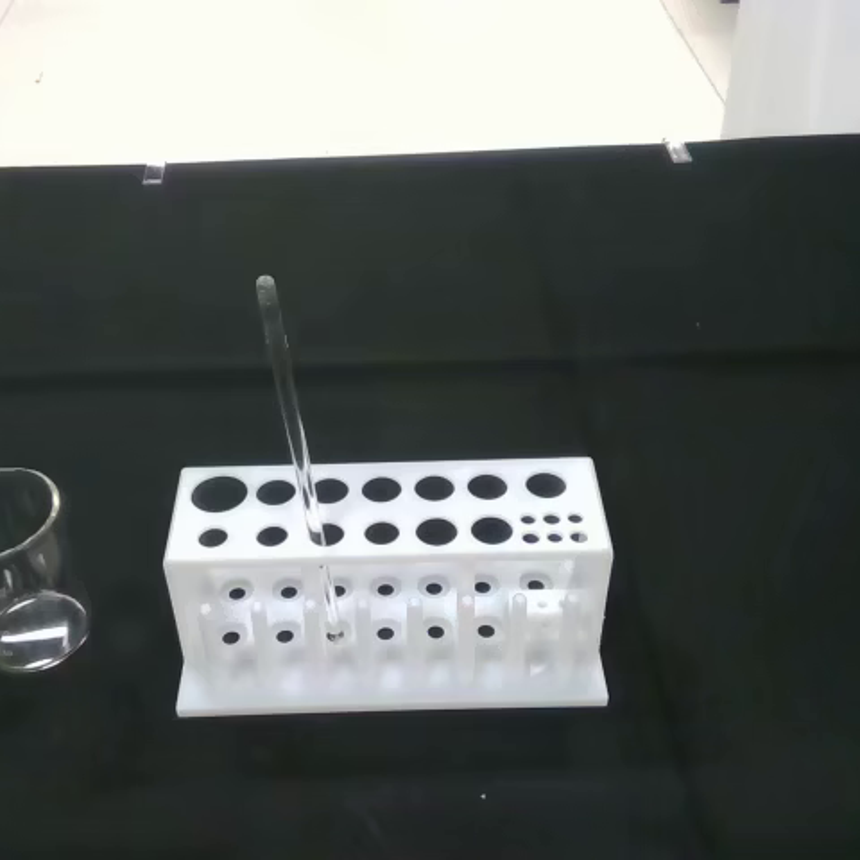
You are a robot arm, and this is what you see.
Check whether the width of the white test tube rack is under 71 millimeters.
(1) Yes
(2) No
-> (2) No
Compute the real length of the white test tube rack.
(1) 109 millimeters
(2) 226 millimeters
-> (2) 226 millimeters
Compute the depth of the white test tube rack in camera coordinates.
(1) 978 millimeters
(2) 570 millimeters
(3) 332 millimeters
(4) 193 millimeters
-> (2) 570 millimeters
